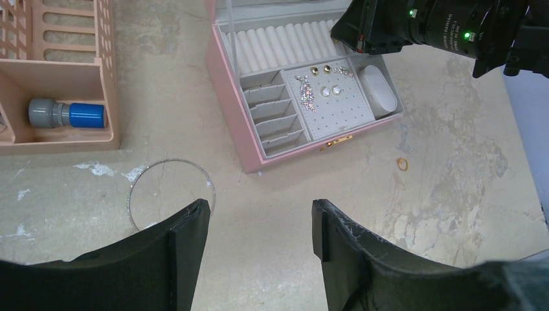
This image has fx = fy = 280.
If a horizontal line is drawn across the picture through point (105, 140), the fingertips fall below it.
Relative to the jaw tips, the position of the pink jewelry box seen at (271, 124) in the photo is higher.
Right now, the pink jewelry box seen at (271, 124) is 7.3 in from the gripper tips.
